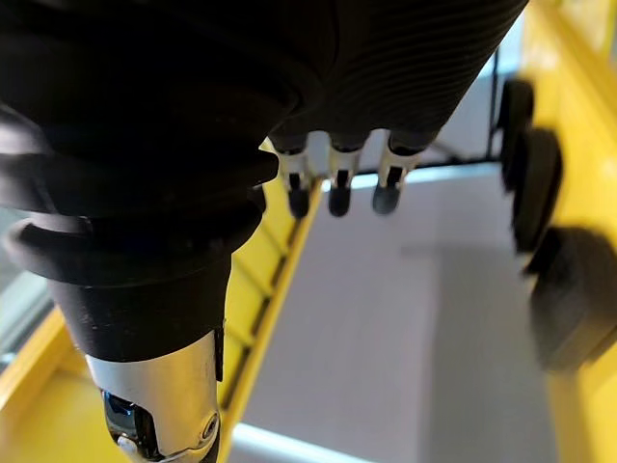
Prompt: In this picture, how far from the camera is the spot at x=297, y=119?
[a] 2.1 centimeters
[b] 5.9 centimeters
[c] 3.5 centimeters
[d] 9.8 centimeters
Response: [d] 9.8 centimeters

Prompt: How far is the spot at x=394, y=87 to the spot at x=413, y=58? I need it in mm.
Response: 10 millimeters

